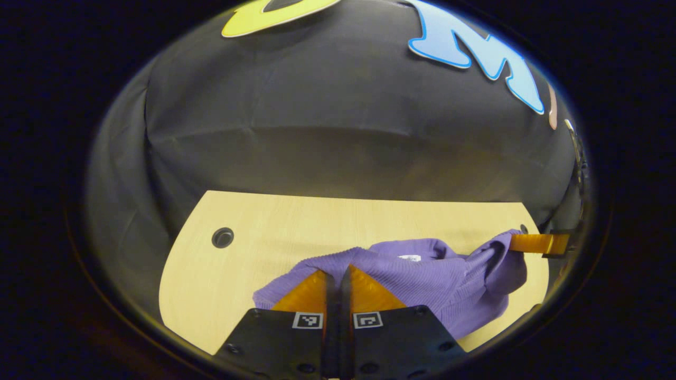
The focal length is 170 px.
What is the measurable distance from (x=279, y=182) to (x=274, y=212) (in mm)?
106

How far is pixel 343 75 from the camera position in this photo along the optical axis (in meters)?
0.241

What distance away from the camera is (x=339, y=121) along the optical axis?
0.312 meters

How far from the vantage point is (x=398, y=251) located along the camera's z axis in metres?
0.277

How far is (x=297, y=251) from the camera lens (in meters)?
0.301

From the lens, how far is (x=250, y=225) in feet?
1.123

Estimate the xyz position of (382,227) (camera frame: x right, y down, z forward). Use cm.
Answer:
(9.7, 8.3, 35.1)

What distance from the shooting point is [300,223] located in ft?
1.166

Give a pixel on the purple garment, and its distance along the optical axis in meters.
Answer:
(422, 279), 0.137 meters

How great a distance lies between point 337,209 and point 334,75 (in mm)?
329

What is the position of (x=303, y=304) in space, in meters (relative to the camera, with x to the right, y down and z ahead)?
(-0.020, 0.075, 0.079)

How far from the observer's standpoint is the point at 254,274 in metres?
0.252

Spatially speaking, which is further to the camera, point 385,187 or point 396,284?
point 385,187

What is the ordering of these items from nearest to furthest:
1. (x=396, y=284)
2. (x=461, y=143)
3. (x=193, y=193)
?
(x=396, y=284) < (x=461, y=143) < (x=193, y=193)

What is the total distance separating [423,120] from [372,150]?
0.135 m

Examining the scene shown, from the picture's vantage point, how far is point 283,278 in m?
0.130

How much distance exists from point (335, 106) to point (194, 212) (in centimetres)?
48.1

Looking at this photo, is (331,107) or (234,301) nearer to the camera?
(234,301)

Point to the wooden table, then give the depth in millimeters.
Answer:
(296, 221), 358 millimeters
